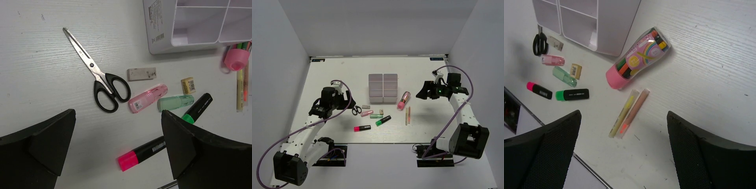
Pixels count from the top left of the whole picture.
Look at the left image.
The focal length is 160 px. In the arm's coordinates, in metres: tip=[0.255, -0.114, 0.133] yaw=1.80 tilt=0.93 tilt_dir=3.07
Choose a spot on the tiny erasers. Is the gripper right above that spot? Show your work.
Tiny erasers: at (141, 74)
Where the gripper would land: (93, 104)
Error right in the picture ≈ 0.083 m
Error up in the picture ≈ 0.053 m
Picture right, in the arm's axes = (cos(yaw), sin(yaw)) = (cos(1.80), sin(1.80)) = (-0.227, 0.974)
Picture up, in the arm's axes = (-sin(yaw), cos(yaw)) = (-0.974, -0.227)
Move = error right × picture right + error up × picture up = 0.083 × (-0.227, 0.974) + 0.053 × (-0.974, -0.227) = (-0.070, 0.069) m
Goal = tip + move = (0.255, -0.114) + (-0.070, 0.069) = (0.185, -0.045) m
Distance to move = √((-0.070)² + 0.069²) = 0.098 m
Lined up (within 0.02 m)? 0.098 ≥ 0.02, so no
